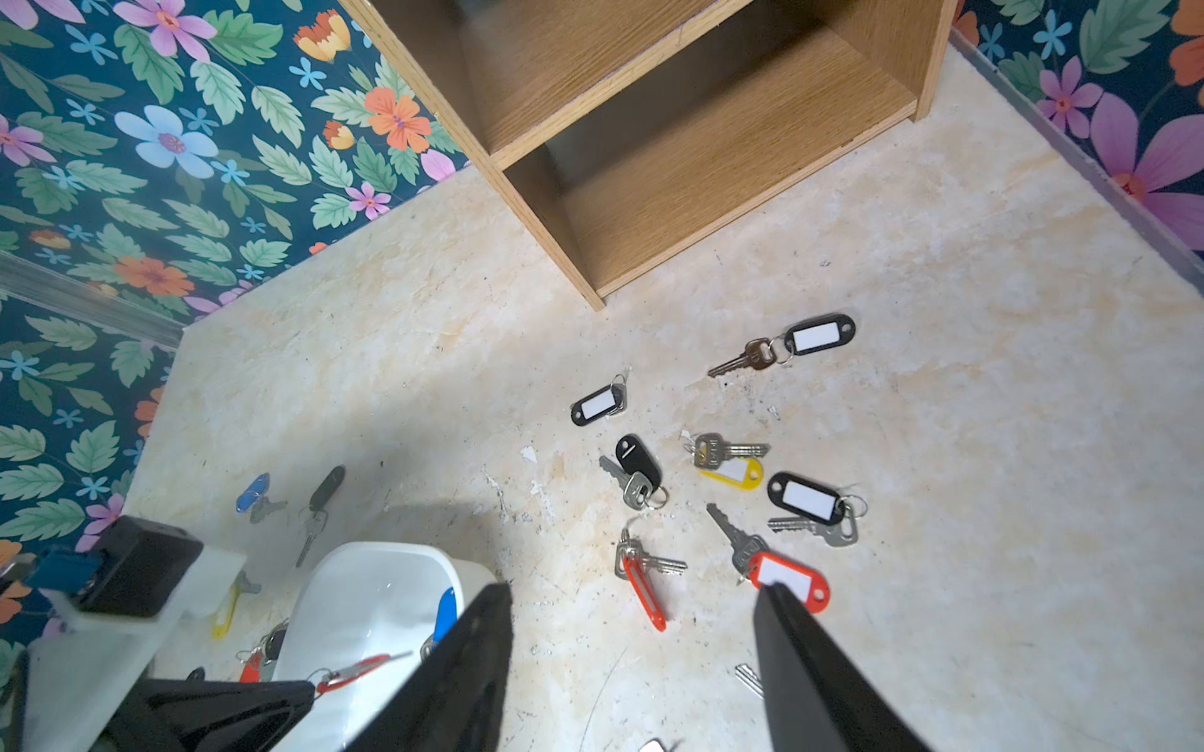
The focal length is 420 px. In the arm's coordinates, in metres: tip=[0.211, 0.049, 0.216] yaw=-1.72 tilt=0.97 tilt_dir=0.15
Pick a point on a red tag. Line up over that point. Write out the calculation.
Red tag: pixel (771, 570)
Where the gripper would land: (749, 592)
Error right in the picture ≈ 0.015 m
Error up in the picture ≈ 0.012 m
Picture right, in the arm's axes = (cos(yaw), sin(yaw)) = (cos(-1.72), sin(-1.72)) = (-0.149, -0.989)
Picture up, in the arm's axes = (-sin(yaw), cos(yaw)) = (0.989, -0.149)
Move = error right × picture right + error up × picture up = 0.015 × (-0.149, -0.989) + 0.012 × (0.989, -0.149) = (0.010, -0.017) m
Target = tip + move = (0.211, 0.049) + (0.010, -0.017) = (0.221, 0.032) m
Length of the move = √(0.010² + (-0.017)²) = 0.01972 m
Lined up to begin with (within 0.02 m)? 0.01972 < 0.02, so yes
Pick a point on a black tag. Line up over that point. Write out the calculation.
Black tag: pixel (804, 497)
Where the gripper would land: (749, 592)
Error right in the picture ≈ 0.042 m
Error up in the picture ≈ 0.053 m
Picture right, in the arm's axes = (cos(yaw), sin(yaw)) = (cos(-1.72), sin(-1.72)) = (-0.149, -0.989)
Picture up, in the arm's axes = (-sin(yaw), cos(yaw)) = (0.989, -0.149)
Move = error right × picture right + error up × picture up = 0.042 × (-0.149, -0.989) + 0.053 × (0.989, -0.149) = (0.046, -0.049) m
Target = tip + move = (0.211, 0.049) + (0.046, -0.049) = (0.257, 0.000) m
Length of the move = √(0.046² + (-0.049)²) = 0.067 m
Lined up to begin with (within 0.02 m)? 0.067 ≥ 0.02, so no
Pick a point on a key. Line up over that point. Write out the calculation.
Key: pixel (759, 356)
Where the gripper would land: (749, 592)
Error right in the picture ≈ 0.025 m
Error up in the picture ≈ 0.152 m
Picture right, in the arm's axes = (cos(yaw), sin(yaw)) = (cos(-1.72), sin(-1.72)) = (-0.149, -0.989)
Picture up, in the arm's axes = (-sin(yaw), cos(yaw)) = (0.989, -0.149)
Move = error right × picture right + error up × picture up = 0.025 × (-0.149, -0.989) + 0.152 × (0.989, -0.149) = (0.147, -0.047) m
Target = tip + move = (0.211, 0.049) + (0.147, -0.047) = (0.358, 0.002) m
Length of the move = √(0.147² + (-0.047)²) = 0.154 m
Lined up to begin with (within 0.02 m)? 0.154 ≥ 0.02, so no
